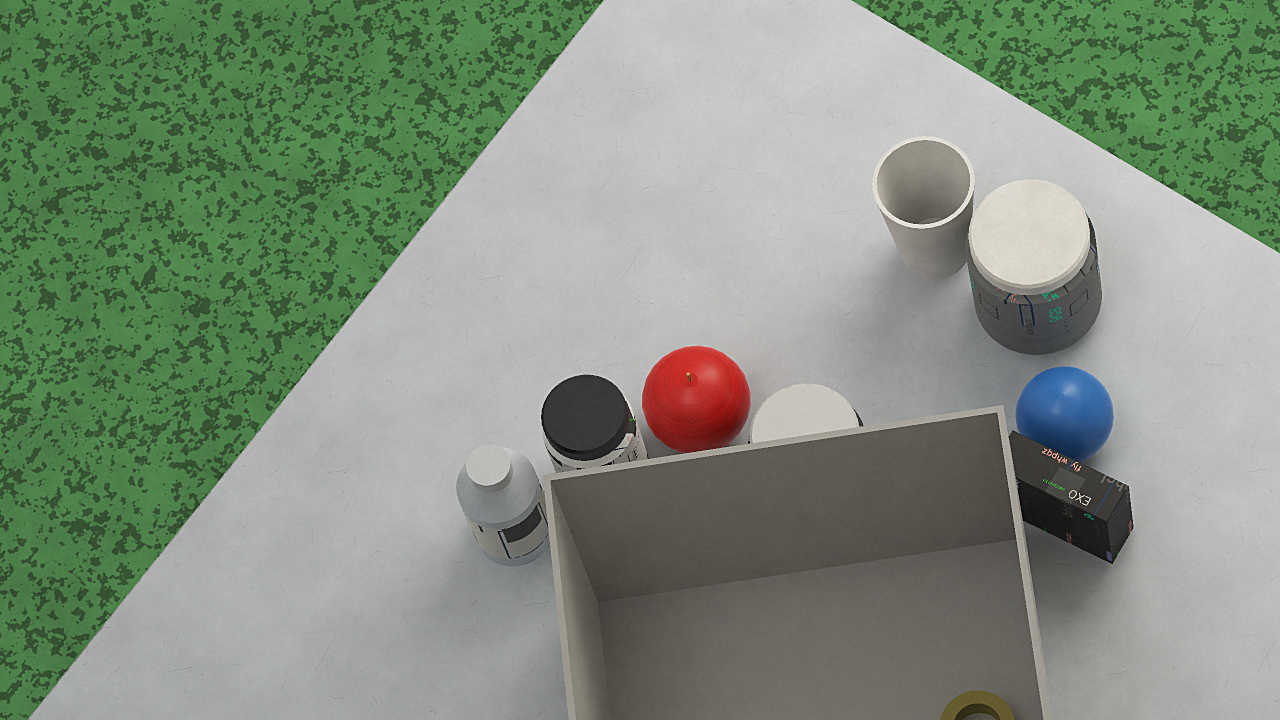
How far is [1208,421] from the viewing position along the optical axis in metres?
3.367

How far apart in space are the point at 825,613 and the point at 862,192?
32.0 centimetres

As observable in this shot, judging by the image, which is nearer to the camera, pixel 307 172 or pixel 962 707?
pixel 962 707

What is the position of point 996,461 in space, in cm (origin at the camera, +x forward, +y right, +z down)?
(322.3, 23.4, 6.6)

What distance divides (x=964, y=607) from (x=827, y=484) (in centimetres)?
16.6

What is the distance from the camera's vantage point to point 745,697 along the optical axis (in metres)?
3.327

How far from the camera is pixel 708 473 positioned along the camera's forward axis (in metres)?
3.191

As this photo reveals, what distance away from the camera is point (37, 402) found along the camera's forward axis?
4172 millimetres

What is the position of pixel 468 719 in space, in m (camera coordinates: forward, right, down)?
(3.351, -0.117, 0.245)

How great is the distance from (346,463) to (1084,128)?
95.0cm

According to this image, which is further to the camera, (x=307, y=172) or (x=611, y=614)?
(x=307, y=172)

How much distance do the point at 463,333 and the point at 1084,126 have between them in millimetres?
858

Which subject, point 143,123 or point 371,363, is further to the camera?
point 143,123

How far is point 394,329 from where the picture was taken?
3.479 meters

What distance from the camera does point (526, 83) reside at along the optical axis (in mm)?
4234

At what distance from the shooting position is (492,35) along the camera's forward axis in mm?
4258

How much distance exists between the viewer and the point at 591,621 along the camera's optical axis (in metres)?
3.305
